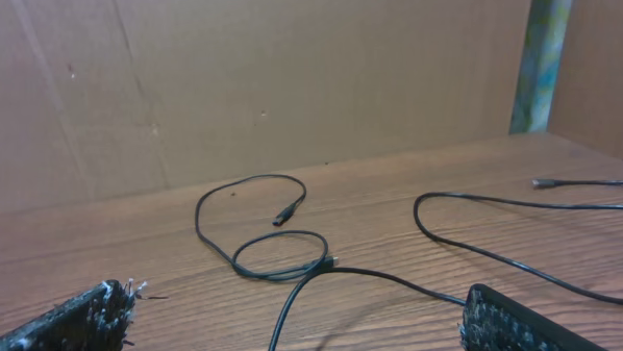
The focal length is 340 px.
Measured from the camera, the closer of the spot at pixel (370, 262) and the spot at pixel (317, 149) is the spot at pixel (370, 262).
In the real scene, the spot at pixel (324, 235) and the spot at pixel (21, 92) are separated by 0.541 meters, point to point.
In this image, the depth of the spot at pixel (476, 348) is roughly 0.090 meters.
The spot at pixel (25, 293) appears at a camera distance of 0.393 meters.
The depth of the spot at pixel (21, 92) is 0.530 meters.
